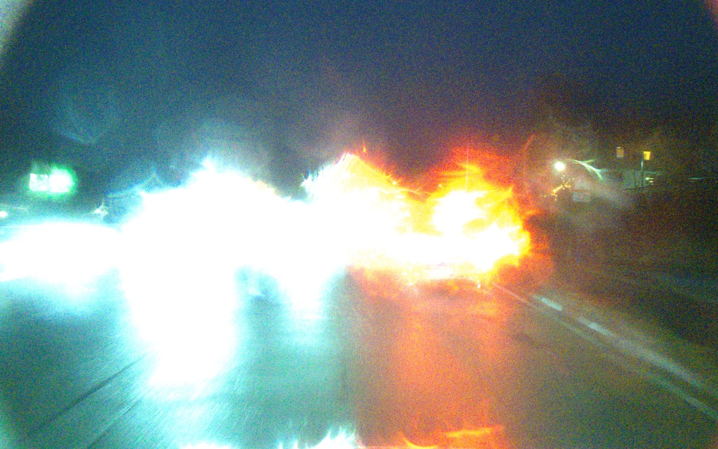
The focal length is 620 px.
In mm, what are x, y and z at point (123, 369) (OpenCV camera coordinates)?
(-2426, 1419, 6373)

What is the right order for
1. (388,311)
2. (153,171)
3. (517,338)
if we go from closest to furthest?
(517,338)
(388,311)
(153,171)

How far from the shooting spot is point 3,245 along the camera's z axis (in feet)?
49.5

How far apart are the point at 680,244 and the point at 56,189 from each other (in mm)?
57461

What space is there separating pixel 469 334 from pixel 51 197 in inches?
2464

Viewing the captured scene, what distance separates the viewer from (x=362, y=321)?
964 centimetres

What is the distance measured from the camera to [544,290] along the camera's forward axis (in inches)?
486

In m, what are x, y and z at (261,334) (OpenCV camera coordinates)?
(-1.32, 1.41, 8.37)

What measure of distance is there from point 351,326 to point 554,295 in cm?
483

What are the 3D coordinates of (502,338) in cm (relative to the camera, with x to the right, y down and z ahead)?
(192, 145, 821)

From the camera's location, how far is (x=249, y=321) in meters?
9.34

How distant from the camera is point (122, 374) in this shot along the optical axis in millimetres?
6229

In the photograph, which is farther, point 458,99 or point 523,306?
point 458,99

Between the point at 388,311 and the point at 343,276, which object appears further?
the point at 343,276

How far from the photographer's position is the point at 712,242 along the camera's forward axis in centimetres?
2645

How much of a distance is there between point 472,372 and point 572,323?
3679mm

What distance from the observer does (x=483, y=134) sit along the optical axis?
3135cm

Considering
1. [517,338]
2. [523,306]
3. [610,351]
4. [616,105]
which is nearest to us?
[610,351]

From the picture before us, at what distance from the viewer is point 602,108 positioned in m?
20.9

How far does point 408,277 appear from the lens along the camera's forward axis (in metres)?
12.8

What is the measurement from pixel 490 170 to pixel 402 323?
23331mm

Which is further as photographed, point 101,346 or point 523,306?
point 523,306

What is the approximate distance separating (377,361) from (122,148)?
4061cm
